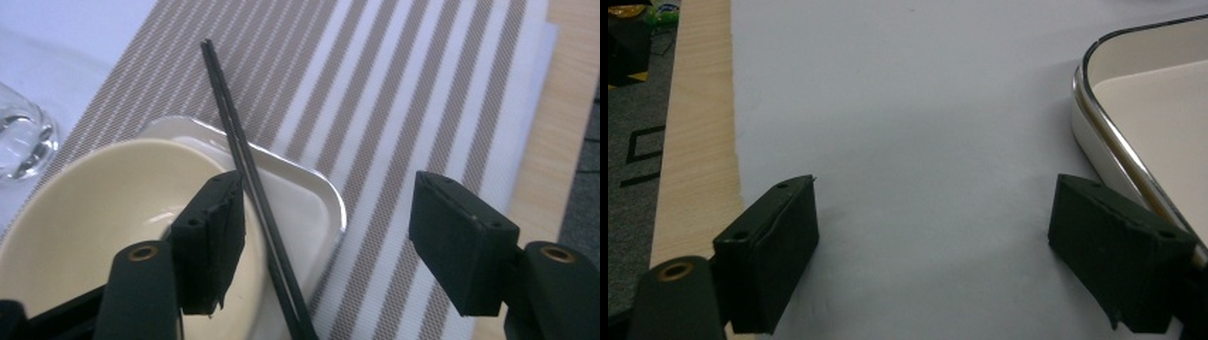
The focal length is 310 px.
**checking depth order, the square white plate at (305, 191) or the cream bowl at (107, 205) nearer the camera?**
the cream bowl

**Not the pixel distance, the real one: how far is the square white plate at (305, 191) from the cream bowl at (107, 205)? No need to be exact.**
4 inches

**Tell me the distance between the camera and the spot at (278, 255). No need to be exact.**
7 inches

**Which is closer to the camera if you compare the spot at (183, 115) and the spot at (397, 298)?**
the spot at (397, 298)

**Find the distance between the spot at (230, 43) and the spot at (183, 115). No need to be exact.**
3 inches

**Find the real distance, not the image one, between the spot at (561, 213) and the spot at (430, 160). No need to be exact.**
4 inches

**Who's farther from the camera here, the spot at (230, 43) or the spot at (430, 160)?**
the spot at (230, 43)

